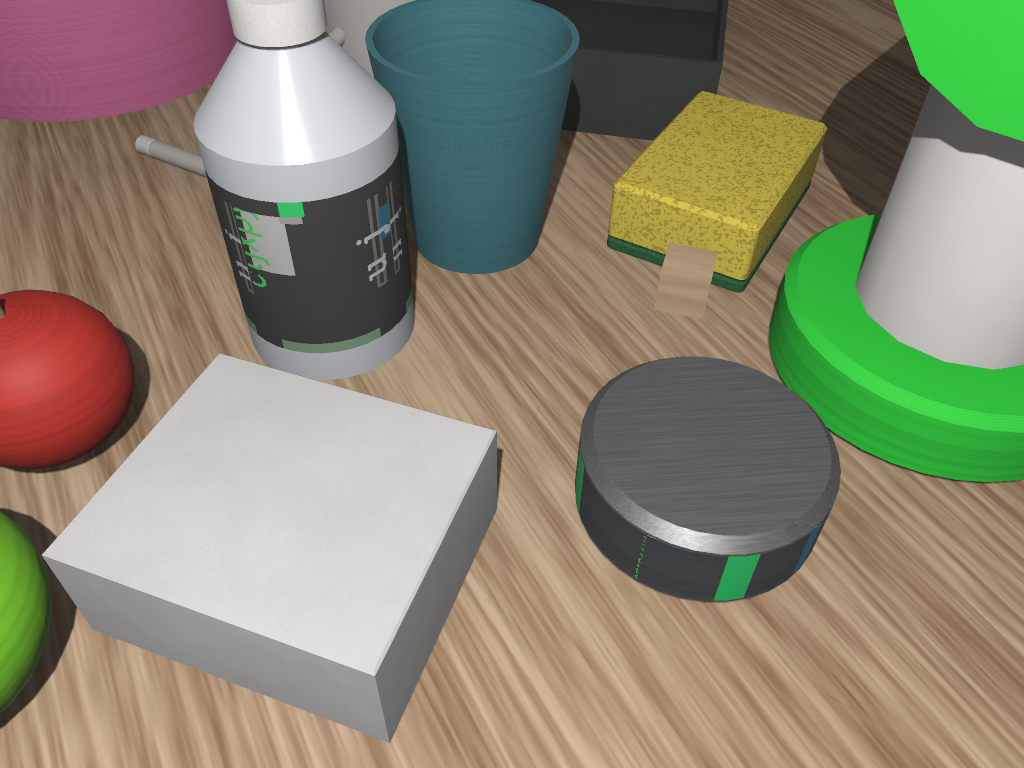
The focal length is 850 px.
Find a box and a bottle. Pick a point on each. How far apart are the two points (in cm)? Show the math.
Box: pixel (287, 539), depth ≈ 23.9 cm
Bottle: pixel (308, 193), depth ≈ 28.3 cm
Offset in the image plane ≈ 10.7 cm
Depth offset = 28.3 − 23.9 = 4.4 cm
Total distance = √(offset in the image plane² + depth offset²) = √(10.7² + 4.4²) = 11.6 cm
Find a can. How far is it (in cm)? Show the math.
Pixel: (704, 477)
Opposite edges: (580, 432), (823, 523)
Span in the image = √((823 − 580)² + (523 − 432)²) = 259 px
Actual span ≈ 8.0 cm
Distance = focal length × actual span ÷ span in the image = 850 × 8.0 ÷ 259 = 26.3 cm
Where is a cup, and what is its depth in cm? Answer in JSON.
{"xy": [475, 128], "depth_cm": 33.0}
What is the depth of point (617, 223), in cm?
39.6
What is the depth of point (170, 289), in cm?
38.3
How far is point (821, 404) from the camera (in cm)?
32.2
